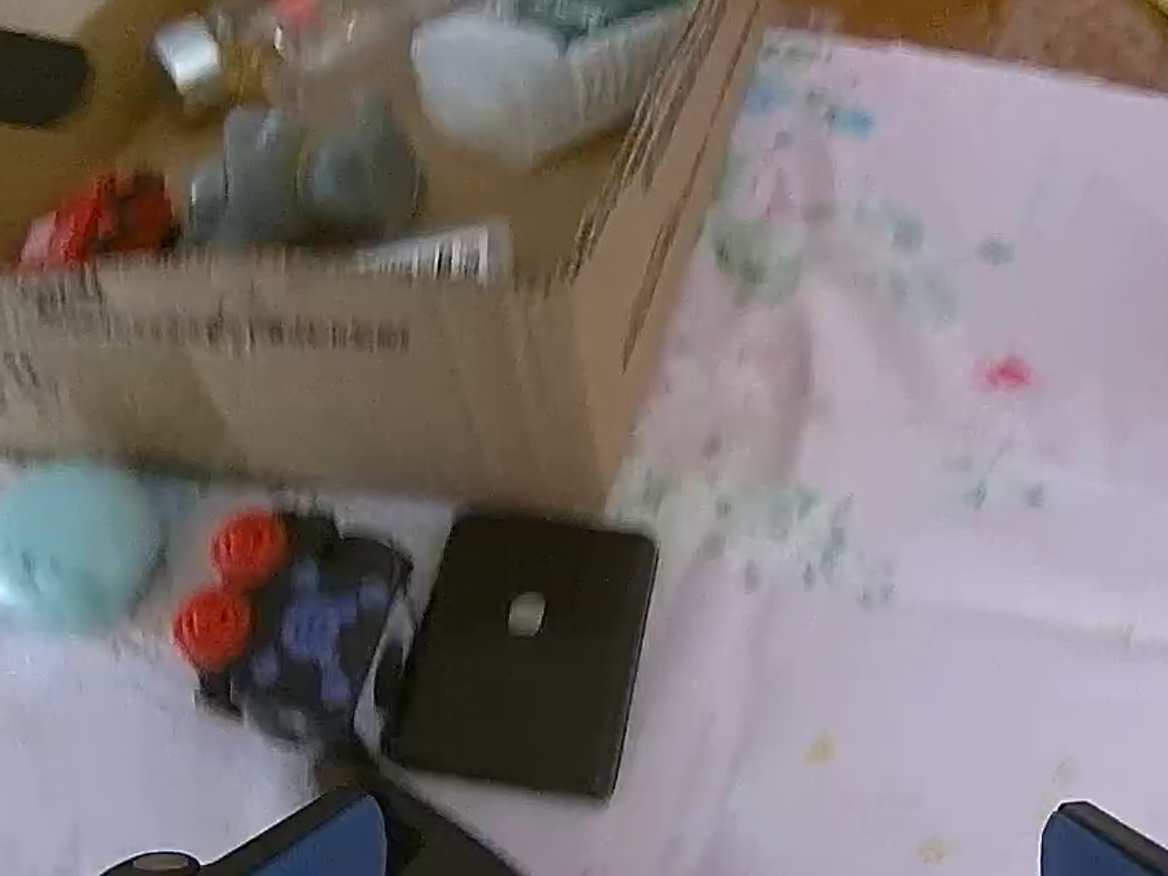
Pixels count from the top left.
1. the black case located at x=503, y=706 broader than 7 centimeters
No.
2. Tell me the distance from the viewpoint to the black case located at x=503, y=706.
21.4 centimeters.
